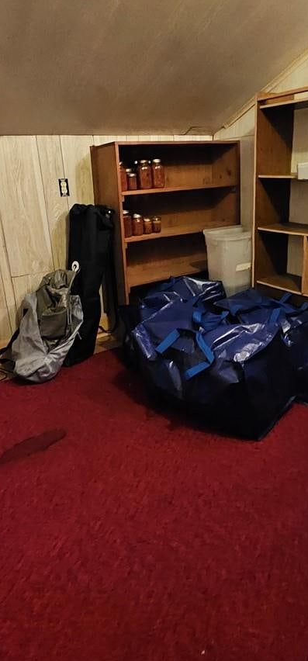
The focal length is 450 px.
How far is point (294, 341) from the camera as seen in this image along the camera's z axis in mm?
2122

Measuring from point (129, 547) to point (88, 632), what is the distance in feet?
0.89

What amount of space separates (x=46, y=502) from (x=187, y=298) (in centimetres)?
126

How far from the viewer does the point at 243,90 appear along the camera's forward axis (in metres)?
2.68

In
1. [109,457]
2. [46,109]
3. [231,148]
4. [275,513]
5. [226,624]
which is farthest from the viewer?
[231,148]

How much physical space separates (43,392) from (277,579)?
1482mm

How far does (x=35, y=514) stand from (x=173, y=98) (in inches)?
88.8

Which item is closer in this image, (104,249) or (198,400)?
(198,400)

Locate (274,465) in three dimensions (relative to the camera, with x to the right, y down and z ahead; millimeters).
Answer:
(465, 517, 1772)

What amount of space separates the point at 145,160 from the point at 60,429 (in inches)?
64.2

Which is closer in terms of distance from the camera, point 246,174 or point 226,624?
point 226,624

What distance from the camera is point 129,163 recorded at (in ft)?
9.11

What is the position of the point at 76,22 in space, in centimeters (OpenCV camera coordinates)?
(-32, -128, 182)

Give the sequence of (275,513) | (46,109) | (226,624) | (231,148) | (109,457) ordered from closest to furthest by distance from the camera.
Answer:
(226,624)
(275,513)
(109,457)
(46,109)
(231,148)

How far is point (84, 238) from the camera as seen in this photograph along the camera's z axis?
2.60m

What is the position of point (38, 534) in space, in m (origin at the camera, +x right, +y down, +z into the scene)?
(-0.38, 0.67, 1.56)

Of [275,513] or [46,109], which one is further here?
[46,109]

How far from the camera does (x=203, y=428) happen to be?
2032 mm

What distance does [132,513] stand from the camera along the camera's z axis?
161 cm

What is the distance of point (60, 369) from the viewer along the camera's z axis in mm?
2638

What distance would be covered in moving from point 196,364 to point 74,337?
35.4 inches

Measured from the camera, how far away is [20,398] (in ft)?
7.82

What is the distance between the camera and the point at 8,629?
1.28 metres
